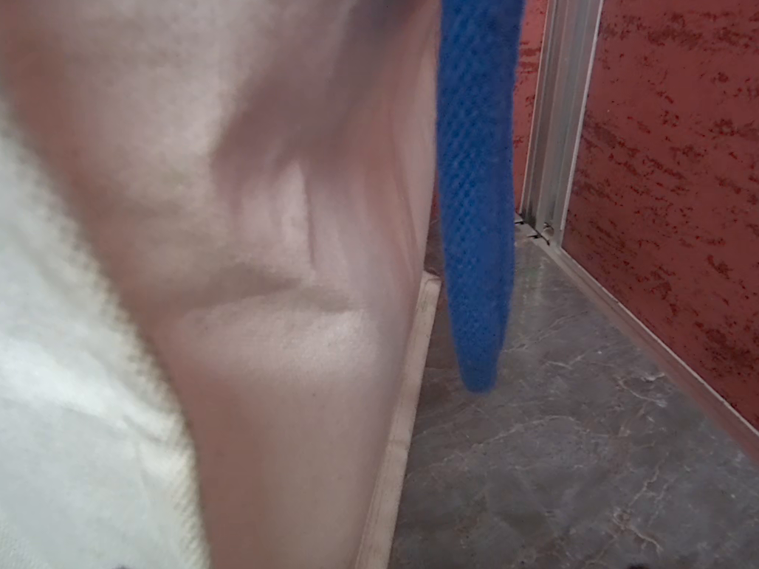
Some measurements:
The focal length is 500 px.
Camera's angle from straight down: 59 deg
